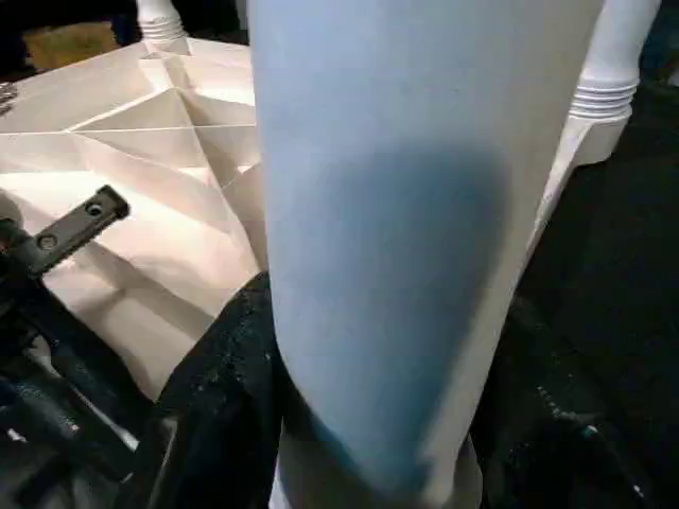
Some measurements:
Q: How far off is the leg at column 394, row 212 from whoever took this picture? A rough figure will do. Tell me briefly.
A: The camera is 5cm from the leg at column 394, row 212.
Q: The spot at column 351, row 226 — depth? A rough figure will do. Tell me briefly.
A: I'd estimate 5cm.
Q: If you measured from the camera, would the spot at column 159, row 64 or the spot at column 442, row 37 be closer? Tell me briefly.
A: The nearer one is the spot at column 442, row 37.
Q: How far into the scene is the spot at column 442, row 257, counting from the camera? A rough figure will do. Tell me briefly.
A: 5cm.
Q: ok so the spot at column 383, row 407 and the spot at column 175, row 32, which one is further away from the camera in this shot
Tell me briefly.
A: The spot at column 175, row 32 is further.
